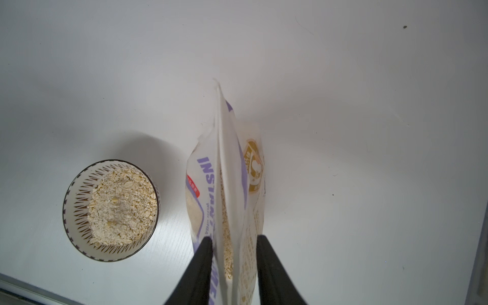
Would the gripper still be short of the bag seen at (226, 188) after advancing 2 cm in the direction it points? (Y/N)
N
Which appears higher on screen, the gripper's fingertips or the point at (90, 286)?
the gripper's fingertips
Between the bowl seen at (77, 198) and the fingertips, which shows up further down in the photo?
the fingertips
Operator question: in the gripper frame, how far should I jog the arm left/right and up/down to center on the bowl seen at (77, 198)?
left 20.8 cm; down 6.3 cm
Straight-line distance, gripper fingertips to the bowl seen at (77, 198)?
24.2 cm
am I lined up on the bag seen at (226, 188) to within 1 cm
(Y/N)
N
